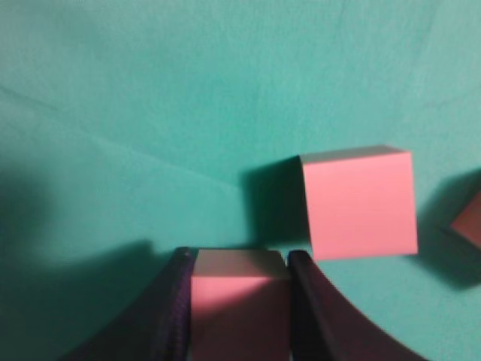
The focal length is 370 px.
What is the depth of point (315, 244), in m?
0.112
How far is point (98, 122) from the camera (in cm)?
14.6
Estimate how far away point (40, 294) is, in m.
0.161
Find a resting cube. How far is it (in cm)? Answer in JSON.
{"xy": [241, 302], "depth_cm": 11.0}
